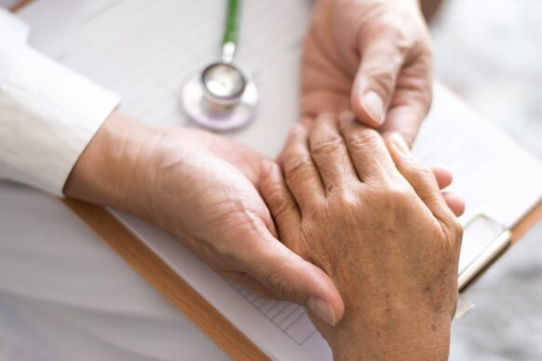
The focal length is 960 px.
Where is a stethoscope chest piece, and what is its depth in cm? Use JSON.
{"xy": [220, 98], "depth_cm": 56.1}
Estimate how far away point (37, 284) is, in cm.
53.8
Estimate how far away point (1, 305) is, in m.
0.545
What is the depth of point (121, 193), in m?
0.518
